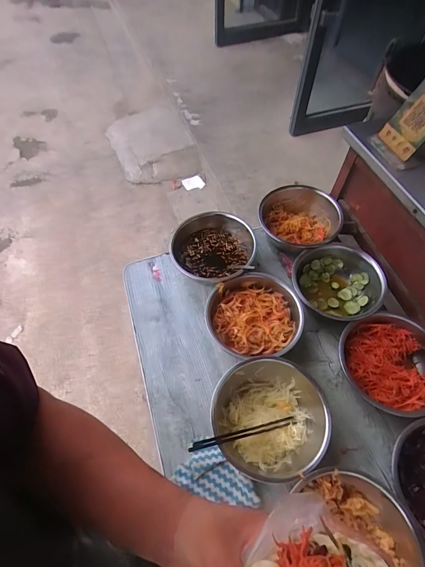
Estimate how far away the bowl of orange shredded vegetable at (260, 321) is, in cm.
72.9
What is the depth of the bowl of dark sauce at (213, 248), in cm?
81.3
